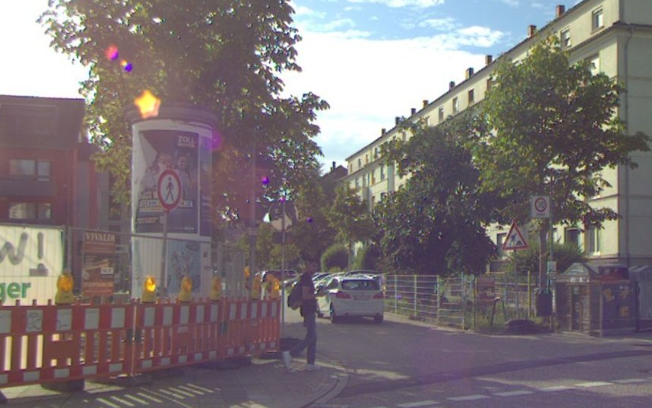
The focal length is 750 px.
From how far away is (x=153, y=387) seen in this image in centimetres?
942

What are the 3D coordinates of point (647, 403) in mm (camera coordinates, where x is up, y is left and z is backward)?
(-2033, -3428, -7763)

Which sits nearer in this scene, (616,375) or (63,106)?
(616,375)

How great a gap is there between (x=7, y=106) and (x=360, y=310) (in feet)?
119

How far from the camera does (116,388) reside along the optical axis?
9.48 m

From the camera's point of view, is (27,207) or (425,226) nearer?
(425,226)

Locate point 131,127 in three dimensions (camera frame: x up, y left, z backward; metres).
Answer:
(1.22, 3.27, -12.93)

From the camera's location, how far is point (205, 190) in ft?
43.8

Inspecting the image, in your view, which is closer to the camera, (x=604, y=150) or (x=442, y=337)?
(x=442, y=337)

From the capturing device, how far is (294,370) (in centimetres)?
1102

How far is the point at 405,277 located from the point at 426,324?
9.53 meters

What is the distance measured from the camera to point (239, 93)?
15.8 m

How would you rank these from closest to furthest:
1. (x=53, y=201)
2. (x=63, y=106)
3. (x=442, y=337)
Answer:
(x=442, y=337) → (x=53, y=201) → (x=63, y=106)

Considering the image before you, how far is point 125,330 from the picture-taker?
33.2 feet

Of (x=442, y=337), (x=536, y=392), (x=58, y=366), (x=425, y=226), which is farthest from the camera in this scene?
(x=425, y=226)

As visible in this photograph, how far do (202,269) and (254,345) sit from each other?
159 centimetres

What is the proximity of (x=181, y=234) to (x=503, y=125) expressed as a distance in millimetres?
11846

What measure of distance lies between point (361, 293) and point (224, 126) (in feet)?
35.5

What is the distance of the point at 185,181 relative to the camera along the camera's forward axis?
42.1 feet

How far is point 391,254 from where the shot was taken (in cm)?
3012

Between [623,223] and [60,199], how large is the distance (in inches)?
1421

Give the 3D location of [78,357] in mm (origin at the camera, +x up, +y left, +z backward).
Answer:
(-2186, 3635, -11139)

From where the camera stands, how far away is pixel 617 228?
38.6 meters
